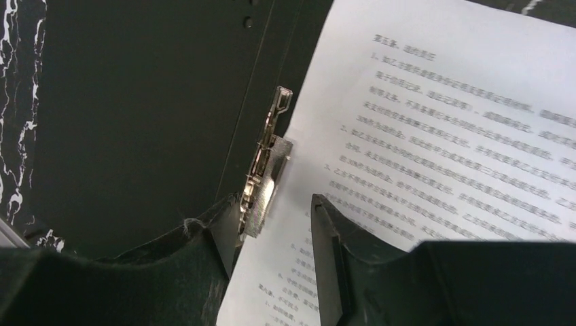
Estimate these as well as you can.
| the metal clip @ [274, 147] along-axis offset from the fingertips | 2 inches |
